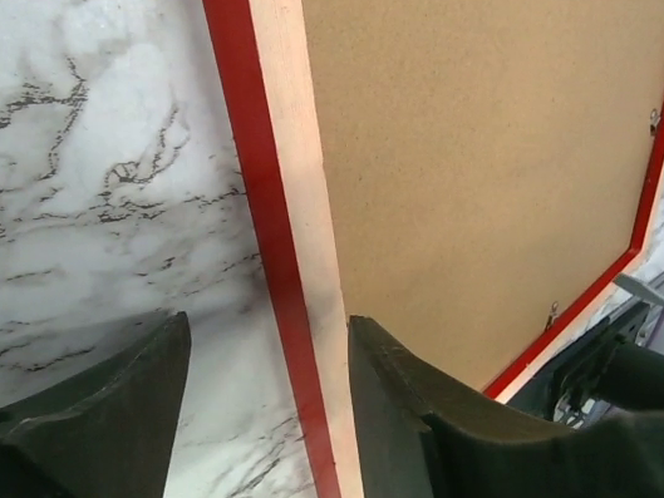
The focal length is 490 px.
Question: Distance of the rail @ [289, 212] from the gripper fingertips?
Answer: 0.036 m

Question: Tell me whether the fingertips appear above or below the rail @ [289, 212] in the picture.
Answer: Below

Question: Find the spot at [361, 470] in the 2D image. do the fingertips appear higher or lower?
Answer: Higher

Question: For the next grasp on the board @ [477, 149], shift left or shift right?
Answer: Right

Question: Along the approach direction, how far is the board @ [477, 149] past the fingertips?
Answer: 0.091 m

